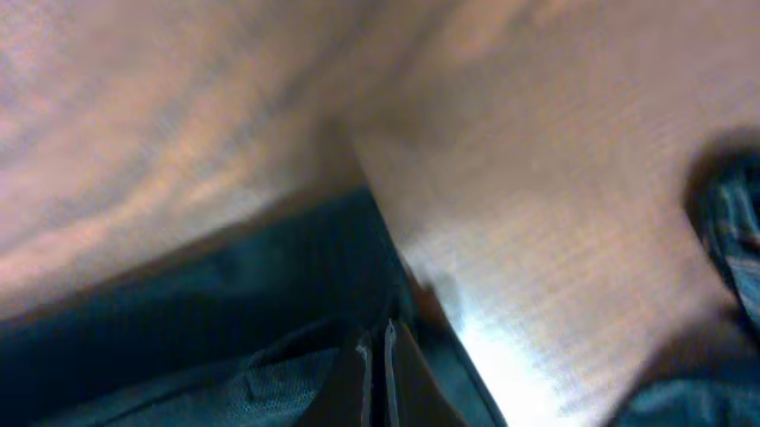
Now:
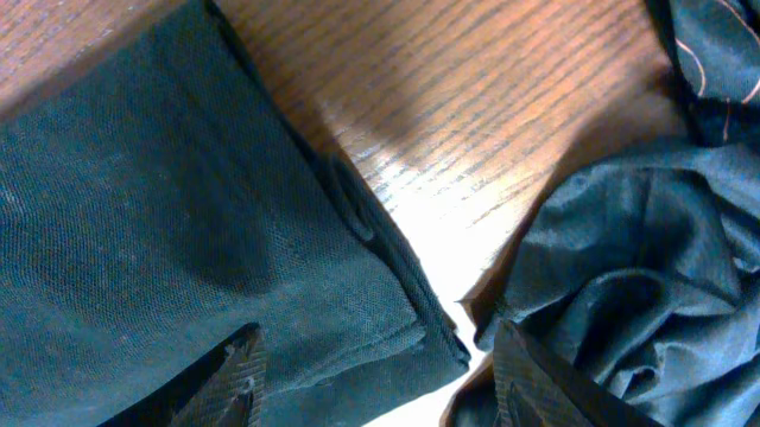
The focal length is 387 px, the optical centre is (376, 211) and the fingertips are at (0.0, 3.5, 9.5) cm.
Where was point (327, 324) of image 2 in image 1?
out of view
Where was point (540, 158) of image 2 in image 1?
[624, 363]
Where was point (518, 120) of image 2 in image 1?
[605, 332]
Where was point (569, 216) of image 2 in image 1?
[652, 418]
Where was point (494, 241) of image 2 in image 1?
out of view
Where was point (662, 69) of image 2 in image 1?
[728, 303]
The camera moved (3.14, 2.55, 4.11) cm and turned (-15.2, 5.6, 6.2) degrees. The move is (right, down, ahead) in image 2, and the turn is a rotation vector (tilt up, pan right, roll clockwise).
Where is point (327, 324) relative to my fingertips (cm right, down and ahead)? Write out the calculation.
Same point in image 1: out of view, so can't triangulate
Depth ~ 13.7 cm
Right of the camera = (x - centre x) * depth / focal length = (327 - 376) * 13.7 / 387 = -1.7 cm
Down from the camera = (y - centre y) * depth / focal length = (324 - 211) * 13.7 / 387 = 4.0 cm
From the fingertips = (right, down, depth) - fingertips = (-1.7, 4.0, 13.7) - (0.0, 3.5, 9.5) = (-1.7, 0.5, 4.2) cm
If I closed now, would that point be between the fingertips? no
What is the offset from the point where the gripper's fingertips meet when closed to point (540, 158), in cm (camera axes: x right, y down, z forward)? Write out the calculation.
Same point in image 1: (624, 363)
Lens distortion: small
Corrected for the turn = (624, 363) rotated by (15.2, -5.6, -6.2) degrees = (570, 226)
Parallax in y = 226 - 158 = 68 px
Pixels from centre = 226 - 211 = 15 px
Depth = (focal length * move down - pixels from centre * move ahead) / parallax = (387 * 2.55 - 15 * 4.11) / 68 = (986.85 - 61.65) / 68 = 925.2 / 68 = 13.6 cm
Right of the camera = (x - centre x) * depth / focal length = (540 - 376) * 13.6 / 387 = 5.8 cm
Down from the camera = (y - centre y) * depth / focal length = (158 - 211) * 13.6 / 387 = -1.9 cm
From the fingertips = (right, down, depth) - fingertips = (5.8, -1.9, 13.6) - (0.0, 3.5, 9.5) = (5.8, -5.4, 4.1) cm
If I closed now, would that point be between the fingertips? no
